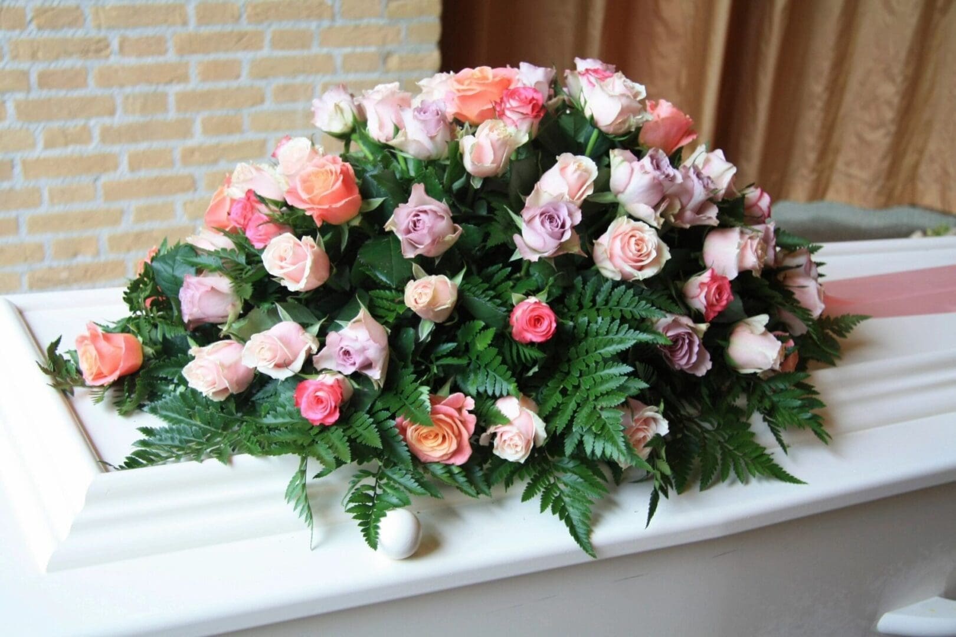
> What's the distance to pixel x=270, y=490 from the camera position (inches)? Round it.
46 inches
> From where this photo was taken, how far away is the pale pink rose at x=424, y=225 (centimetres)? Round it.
118 centimetres
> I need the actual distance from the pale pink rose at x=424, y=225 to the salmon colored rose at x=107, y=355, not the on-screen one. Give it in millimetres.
349 millimetres
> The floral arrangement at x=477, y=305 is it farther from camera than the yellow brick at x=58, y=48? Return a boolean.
False
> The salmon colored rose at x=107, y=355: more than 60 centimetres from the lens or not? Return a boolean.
True
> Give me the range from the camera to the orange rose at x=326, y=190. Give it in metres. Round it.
1.20 metres
